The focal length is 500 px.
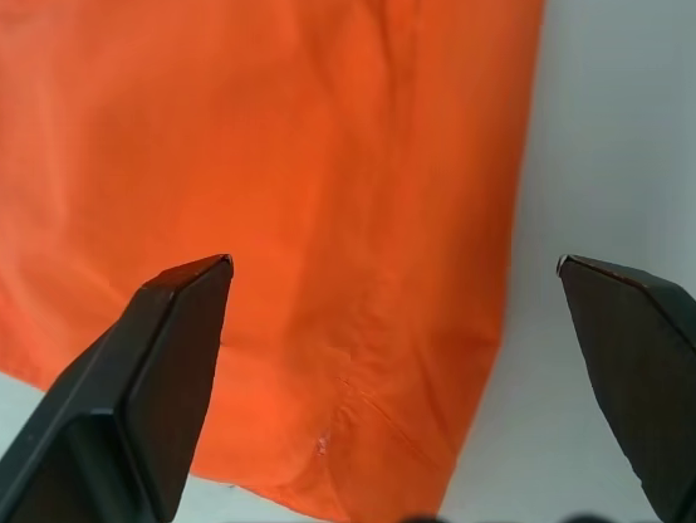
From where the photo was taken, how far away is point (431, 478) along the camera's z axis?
131mm

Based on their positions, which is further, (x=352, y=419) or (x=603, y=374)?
(x=352, y=419)

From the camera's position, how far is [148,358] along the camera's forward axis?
65 mm

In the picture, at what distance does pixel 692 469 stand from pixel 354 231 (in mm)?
91

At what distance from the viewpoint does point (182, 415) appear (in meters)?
0.076

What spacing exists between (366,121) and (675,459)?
0.100m

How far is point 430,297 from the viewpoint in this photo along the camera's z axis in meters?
0.123

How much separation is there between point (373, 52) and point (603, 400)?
0.320 feet

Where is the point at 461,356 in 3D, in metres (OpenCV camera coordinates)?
(0.028, 0.023, 0.123)

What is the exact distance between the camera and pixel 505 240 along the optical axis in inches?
4.88

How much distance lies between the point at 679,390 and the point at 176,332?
71mm

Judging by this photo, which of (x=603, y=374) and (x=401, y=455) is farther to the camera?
(x=401, y=455)

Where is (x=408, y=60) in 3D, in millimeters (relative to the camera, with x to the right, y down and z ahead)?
(16, -52, 127)

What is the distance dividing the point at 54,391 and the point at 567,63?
0.404ft

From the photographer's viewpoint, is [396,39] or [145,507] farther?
[396,39]

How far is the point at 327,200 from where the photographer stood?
0.455 feet

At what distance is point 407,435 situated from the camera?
0.134 m

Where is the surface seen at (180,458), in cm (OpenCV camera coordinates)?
(-2.5, 3.0, 7.6)

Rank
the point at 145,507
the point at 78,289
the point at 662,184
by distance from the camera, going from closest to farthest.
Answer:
the point at 145,507, the point at 662,184, the point at 78,289

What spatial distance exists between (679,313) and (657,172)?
0.176 feet

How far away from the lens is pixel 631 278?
0.081 m

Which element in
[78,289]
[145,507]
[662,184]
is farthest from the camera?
[78,289]

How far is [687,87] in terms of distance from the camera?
0.357 ft
